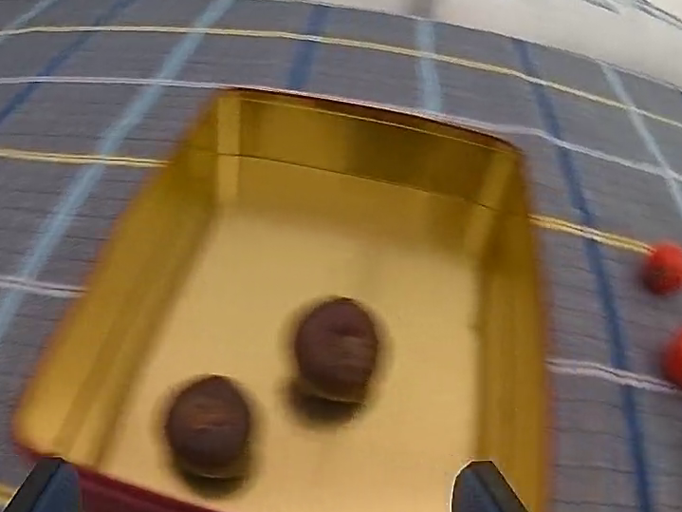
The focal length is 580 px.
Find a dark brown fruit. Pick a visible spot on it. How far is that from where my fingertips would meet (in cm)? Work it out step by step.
Where the fingertips would meet: at (263, 460), depth ≈ 13.1 cm
Dark brown fruit: at (338, 345), depth ≈ 23.0 cm
Ahead = object depth − fingertip depth = 23.0 − 13.1 = 9.9 cm
Right of the fingertips ≈ 3.0 cm
Down from the fingertips ≈ -2.0 cm
Distance = √(ahead² + right² + down²) = √(9.9² + 3.0² + (-2.0)²) = 10.5 cm
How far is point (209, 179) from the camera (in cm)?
32.9
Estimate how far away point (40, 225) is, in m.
0.311
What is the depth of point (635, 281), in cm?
29.7
